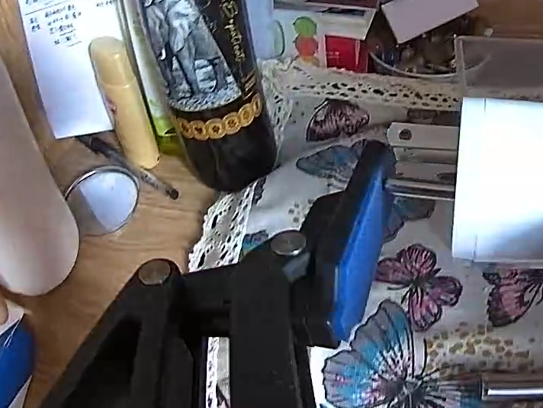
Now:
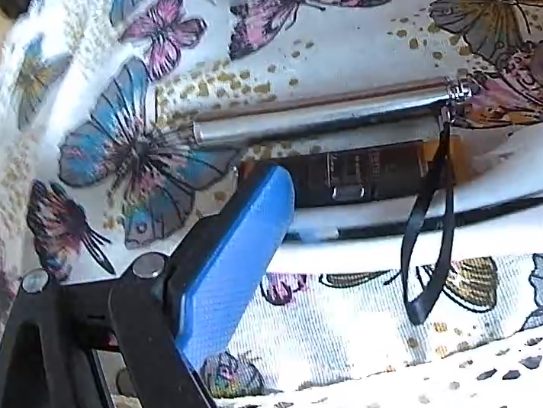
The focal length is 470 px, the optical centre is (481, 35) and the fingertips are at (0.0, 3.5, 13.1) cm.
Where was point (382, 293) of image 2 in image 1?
out of view
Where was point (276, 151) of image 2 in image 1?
[538, 406]
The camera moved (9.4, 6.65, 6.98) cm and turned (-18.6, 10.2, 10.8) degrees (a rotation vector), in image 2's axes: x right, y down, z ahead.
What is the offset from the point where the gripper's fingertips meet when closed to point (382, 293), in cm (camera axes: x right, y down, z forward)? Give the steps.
In image 1: out of view, so can't triangulate
Depth by eye ≈ 12.3 cm
Right of the camera ≈ -3.0 cm
Down from the camera ≈ 7.7 cm
Offset = (right, down, depth) - fingertips = (-3.0, 7.7, 12.3) - (0.0, 3.5, 13.1) = (-3.0, 4.2, -0.8) cm
Would the fingertips close on that exact spot? no
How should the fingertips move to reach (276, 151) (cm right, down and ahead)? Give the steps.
In image 1: (538, 406)
Lens distortion: too large to triangulate
Depth by eye ≈ 15.5 cm
Right of the camera ≈ -7.4 cm
Down from the camera ≈ 4.2 cm
Offset = (right, down, depth) - fingertips = (-7.4, 4.2, 15.5) - (0.0, 3.5, 13.1) = (-7.4, 0.7, 2.4) cm
Would the fingertips close on that exact spot? no
